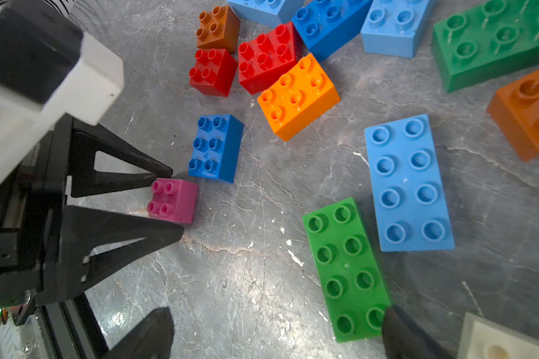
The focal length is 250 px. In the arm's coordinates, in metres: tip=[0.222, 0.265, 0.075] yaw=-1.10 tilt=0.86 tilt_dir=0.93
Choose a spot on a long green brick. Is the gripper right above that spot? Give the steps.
Long green brick: pixel (346, 270)
Spot straight below the gripper: (318, 301)
Offset right in the picture ≈ 0.016 m
Offset up in the picture ≈ 0.016 m
Picture right, in the arm's axes = (cos(yaw), sin(yaw)) = (cos(-1.10), sin(-1.10)) = (0.454, -0.891)
Picture up, in the arm's axes = (-sin(yaw), cos(yaw)) = (0.891, 0.454)
Move = offset right × picture right + offset up × picture up = 0.016 × (0.454, -0.891) + 0.016 × (0.891, 0.454) = (0.022, -0.007) m
New position = tip + move = (0.222, 0.265) + (0.022, -0.007) = (0.244, 0.258) m
Distance to move = √(0.022² + (-0.007)²) = 0.023 m
Lined up (within 0.02 m)? 0.023 ≥ 0.02, so no
